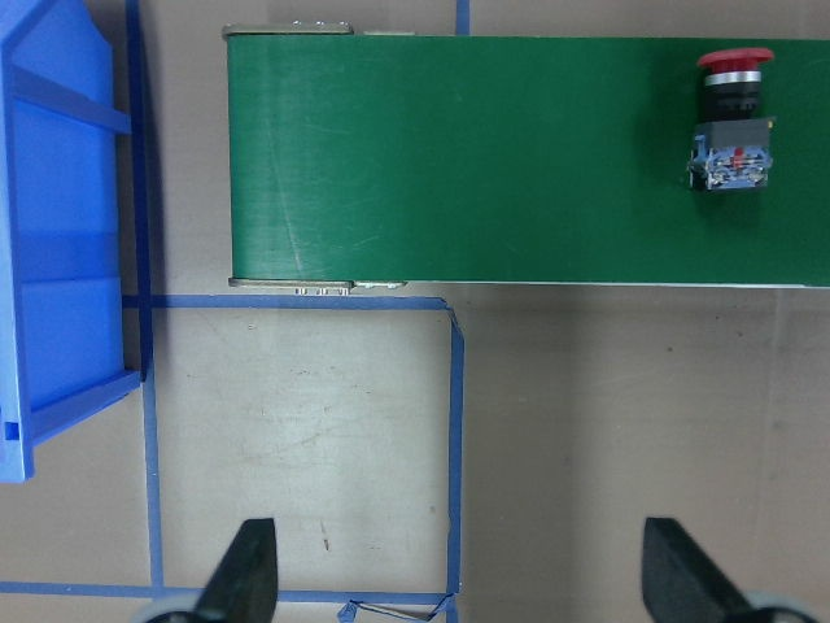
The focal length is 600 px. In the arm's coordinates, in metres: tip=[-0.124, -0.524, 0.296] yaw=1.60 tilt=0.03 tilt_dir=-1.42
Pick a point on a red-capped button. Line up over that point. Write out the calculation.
Red-capped button: at (742, 59)
Where the gripper would land: (447, 345)
Error right in the image ≈ 0.169 m
Error up in the image ≈ 0.181 m
Image right, in the arm's axes = (cos(yaw), sin(yaw)) = (cos(1.60), sin(1.60)) = (-0.029, 1.000)
Image up, in the arm's axes = (-sin(yaw), cos(yaw)) = (-1.000, -0.029)
Move = error right × image right + error up × image up = 0.169 × (-0.029, 1.000) + 0.181 × (-1.000, -0.029) = (-0.186, 0.164) m
Target = tip + move = (-0.124, -0.524) + (-0.186, 0.164) = (-0.310, -0.360) m
Length of the move = √((-0.186)² + 0.164²) = 0.248 m
Lined up before moving (within 0.02 m)? 0.248 ≥ 0.02, so no
